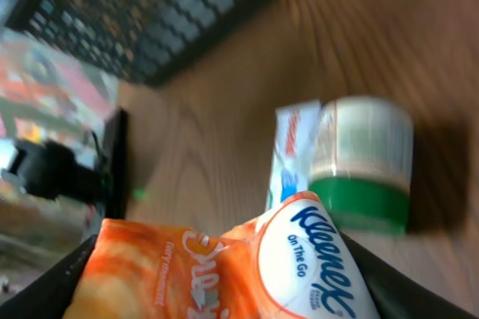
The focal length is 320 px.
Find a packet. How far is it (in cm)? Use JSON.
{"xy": [165, 271], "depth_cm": 8.0}
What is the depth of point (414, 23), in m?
0.292
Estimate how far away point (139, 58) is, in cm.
55.3
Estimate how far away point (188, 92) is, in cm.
54.4
